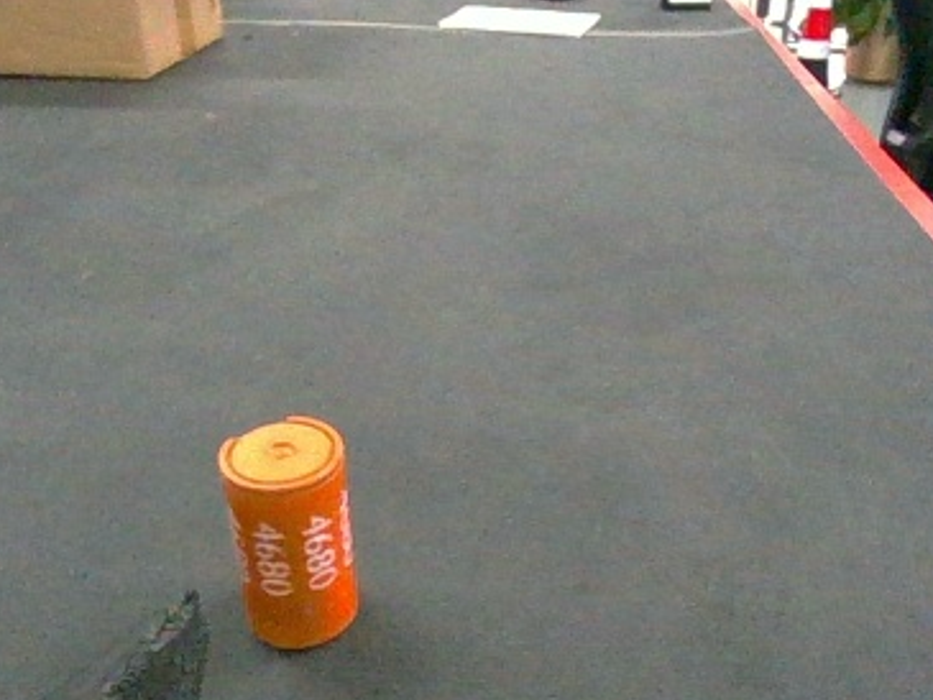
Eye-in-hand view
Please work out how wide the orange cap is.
Around 4.3 cm, I'd say.
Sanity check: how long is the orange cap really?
Probably 8.9 cm.
